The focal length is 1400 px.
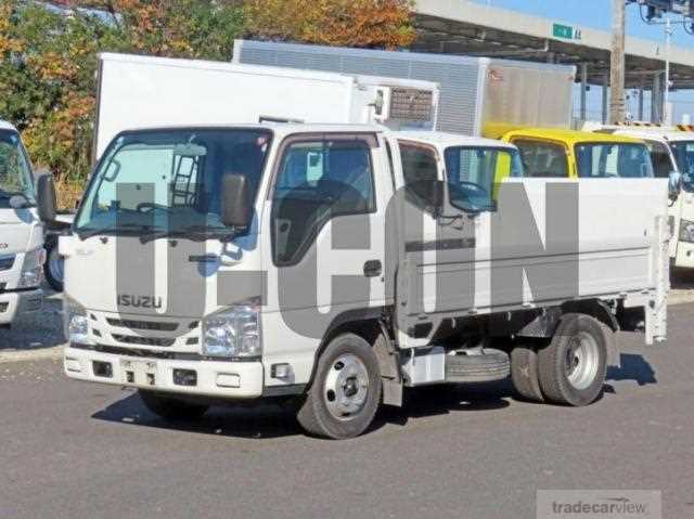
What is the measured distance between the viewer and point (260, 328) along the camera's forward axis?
9.26 metres

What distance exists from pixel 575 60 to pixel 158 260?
4625 centimetres

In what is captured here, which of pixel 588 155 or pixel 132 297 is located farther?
pixel 588 155

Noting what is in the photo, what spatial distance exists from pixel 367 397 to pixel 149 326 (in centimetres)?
165

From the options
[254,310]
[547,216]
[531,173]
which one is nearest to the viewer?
[254,310]

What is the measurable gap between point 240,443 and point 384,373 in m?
1.20

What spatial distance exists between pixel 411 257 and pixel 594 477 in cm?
214

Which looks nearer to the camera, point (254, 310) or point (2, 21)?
point (254, 310)

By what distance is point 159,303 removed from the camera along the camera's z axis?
9500 mm

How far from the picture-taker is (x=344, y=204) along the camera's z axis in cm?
983

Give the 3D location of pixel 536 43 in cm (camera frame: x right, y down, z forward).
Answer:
(640, -729, 4738)

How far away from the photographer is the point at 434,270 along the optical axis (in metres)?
10.2

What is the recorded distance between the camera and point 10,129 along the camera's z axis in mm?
14281

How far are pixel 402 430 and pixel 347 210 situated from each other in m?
1.83

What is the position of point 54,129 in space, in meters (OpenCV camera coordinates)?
(-5.28, -2.35, 25.33)

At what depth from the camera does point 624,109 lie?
3119cm

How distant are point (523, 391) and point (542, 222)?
5.12 feet

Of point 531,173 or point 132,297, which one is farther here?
point 531,173

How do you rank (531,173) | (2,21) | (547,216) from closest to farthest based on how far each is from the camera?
(547,216)
(531,173)
(2,21)

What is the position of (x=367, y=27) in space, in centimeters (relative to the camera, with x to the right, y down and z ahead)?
(44, -510, 3080)

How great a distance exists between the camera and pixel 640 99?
209 ft

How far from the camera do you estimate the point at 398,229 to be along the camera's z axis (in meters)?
10.0

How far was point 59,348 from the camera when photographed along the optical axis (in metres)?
15.0
